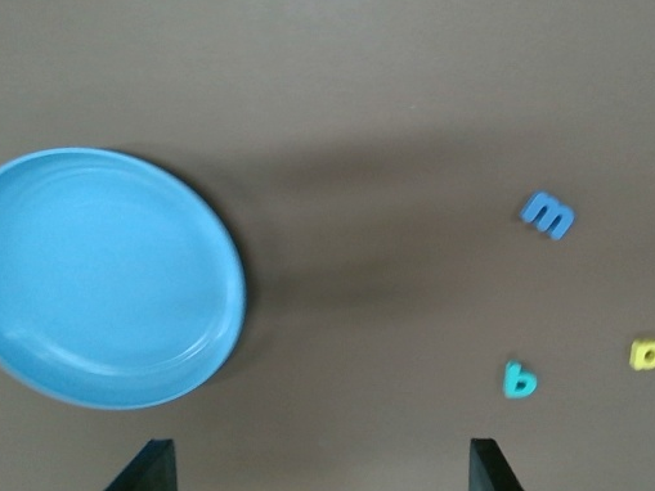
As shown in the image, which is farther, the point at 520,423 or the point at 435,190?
the point at 520,423

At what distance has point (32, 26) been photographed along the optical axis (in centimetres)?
32.7

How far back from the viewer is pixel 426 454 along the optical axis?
432 mm

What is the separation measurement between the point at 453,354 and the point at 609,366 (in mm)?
137

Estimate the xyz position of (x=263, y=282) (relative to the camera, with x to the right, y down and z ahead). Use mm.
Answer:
(-48, 28, 380)

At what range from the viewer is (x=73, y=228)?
14.26 inches

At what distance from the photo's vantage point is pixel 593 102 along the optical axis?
34.0cm

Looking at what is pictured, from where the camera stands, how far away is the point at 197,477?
0.438m

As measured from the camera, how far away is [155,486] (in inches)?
5.35

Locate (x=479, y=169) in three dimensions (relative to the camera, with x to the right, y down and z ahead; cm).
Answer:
(10.9, -5.5, 35.5)

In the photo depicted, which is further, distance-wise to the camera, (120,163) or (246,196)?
(246,196)

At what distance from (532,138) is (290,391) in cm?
27.2

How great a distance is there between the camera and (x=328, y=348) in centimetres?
39.9

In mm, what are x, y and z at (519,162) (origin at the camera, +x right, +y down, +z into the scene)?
(138, -60, 353)

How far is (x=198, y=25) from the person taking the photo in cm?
32.6

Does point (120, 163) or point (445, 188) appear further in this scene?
point (445, 188)

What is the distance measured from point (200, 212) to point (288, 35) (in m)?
0.130

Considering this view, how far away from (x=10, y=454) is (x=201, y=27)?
0.382 metres

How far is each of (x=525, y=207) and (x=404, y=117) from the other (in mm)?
111

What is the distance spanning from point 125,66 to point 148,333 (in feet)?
0.626

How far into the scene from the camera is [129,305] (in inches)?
14.94
